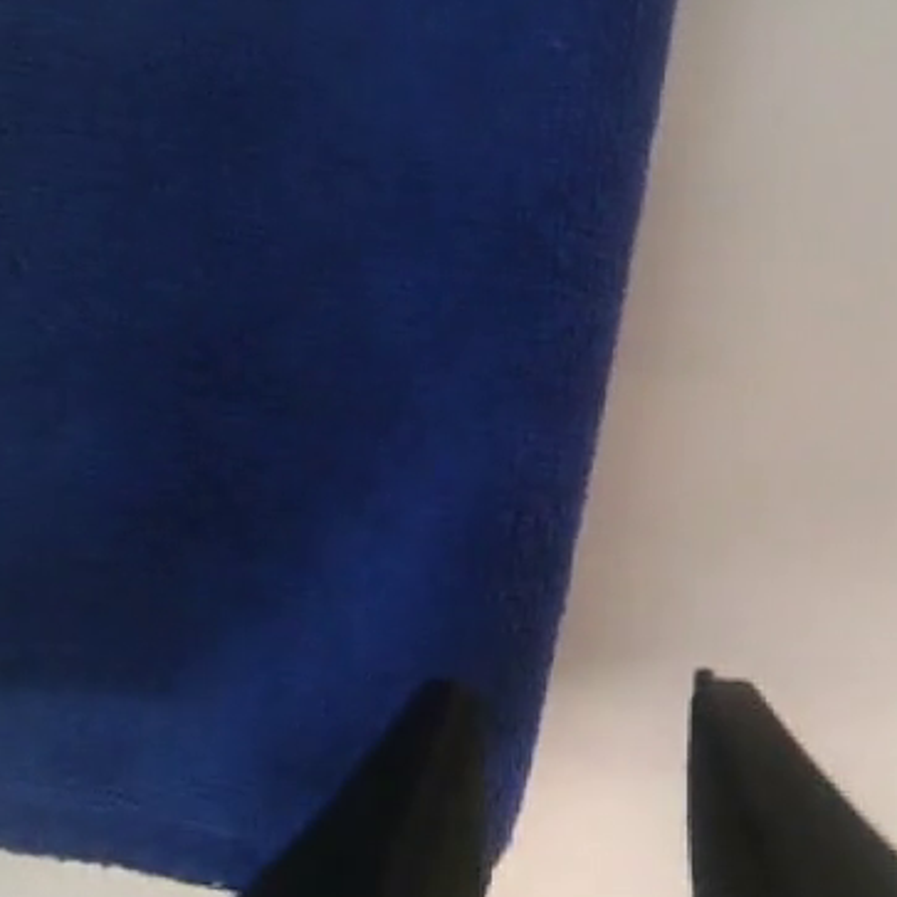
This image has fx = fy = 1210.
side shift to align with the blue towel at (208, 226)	4.0 cm left
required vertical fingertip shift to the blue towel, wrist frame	4.8 cm up
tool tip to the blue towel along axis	3.0 cm
